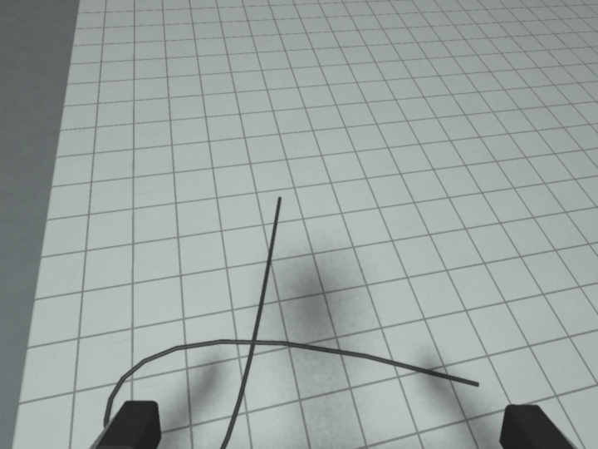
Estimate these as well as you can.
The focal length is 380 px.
1. Looking at this photo, what's the depth of point 167,354? (in centimetres) Just the number.
24.5
2. So is point 387,150 further from the camera than 60 cm, would you say?
no
3. How far away from the viewer does point 236,189 sit? (in centimetres) Just the number.
32.1
4. Is the separation between point 582,204 and the camera under 20 cm?
no
5. Looking at this photo, is point 48,146 or point 360,134 farther from where the picture was taken?
point 48,146
6. Given 9 cm, is point 407,441 nearer the camera than that?
no
7. Length of the straight line joining point 387,150 and point 236,189? (in centimetres) Just the number.
14.7
